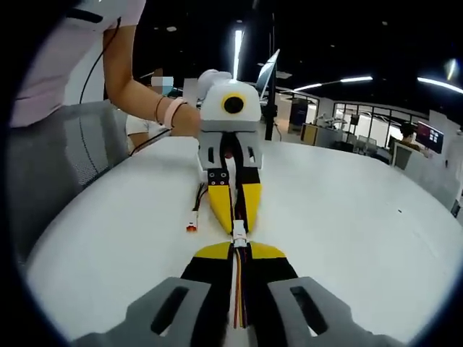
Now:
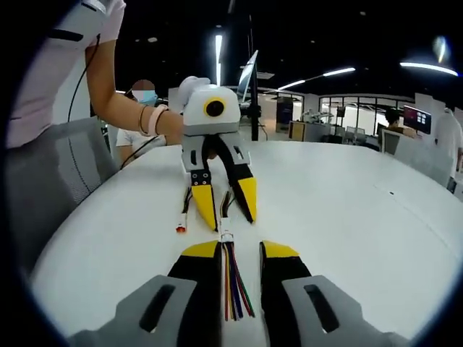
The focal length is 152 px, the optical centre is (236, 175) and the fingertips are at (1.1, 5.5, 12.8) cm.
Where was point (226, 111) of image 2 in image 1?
[245, 109]
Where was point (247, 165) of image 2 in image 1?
[257, 169]
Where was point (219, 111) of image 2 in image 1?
[238, 108]
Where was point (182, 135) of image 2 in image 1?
[199, 130]
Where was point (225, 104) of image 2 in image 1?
[244, 101]
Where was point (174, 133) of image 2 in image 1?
[190, 127]
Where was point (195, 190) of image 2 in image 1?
[212, 190]
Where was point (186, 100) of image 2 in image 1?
[204, 94]
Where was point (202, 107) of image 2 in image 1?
[220, 102]
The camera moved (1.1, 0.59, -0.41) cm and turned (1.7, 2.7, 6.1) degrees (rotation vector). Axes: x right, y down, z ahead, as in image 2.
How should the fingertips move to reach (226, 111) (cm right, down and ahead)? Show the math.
In image 1: (245, 109)
Lens distortion: small
With the camera's turn undone = (245, 109) rotated by (-1.7, -2.7, -6.1) degrees = (231, 114)
Shift in x = 231 - 226 = 5 px, too small to triangulate
Depth ≈ 17.9 cm
Right of the camera ≈ -1.2 cm
Down from the camera ≈ -8.0 cm
From the fingertips = (right, down, depth) - fingertips = (-1.2, -8.0, 17.9) - (1.1, 5.5, 12.8) = (-2.3, -13.5, 5.1) cm
Between the fingers? no
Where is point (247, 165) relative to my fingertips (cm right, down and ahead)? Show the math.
In image 1: (257, 169)
Lens distortion: small
With the camera's turn undone = (257, 169) rotated by (-1.7, -2.7, -6.1) degrees = (249, 172)
Shift in y = 172 - 165 = 7 px, too small to triangulate
Depth ≈ 18.8 cm
Right of the camera = (x - centre x) · depth / focal length = (247 - 236) · 18.8 / 152 = 1.4 cm
Down from the camera = (y - centre y) · depth / focal length = (165 - 175) · 18.8 / 152 = -1.2 cm
From the fingertips = (right, down, depth) - fingertips = (1.4, -1.2, 18.8) - (1.1, 5.5, 12.8) = (0.3, -6.7, 6.0) cm
Between the fingers? no
